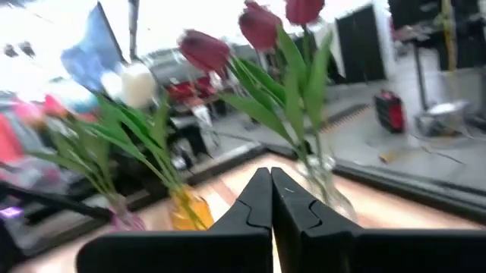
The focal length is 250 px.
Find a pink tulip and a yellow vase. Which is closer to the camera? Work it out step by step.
Pink tulip: pixel (205, 50), depth: about 21.7 cm
Yellow vase: pixel (186, 199), depth: about 38.1 cm
Comparison: 21.7 < 38.1
Answer: pink tulip
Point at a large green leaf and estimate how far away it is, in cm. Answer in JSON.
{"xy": [314, 92], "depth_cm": 23.9}
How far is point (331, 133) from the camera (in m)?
3.51
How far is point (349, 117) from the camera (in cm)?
398.7
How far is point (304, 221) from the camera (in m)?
0.06
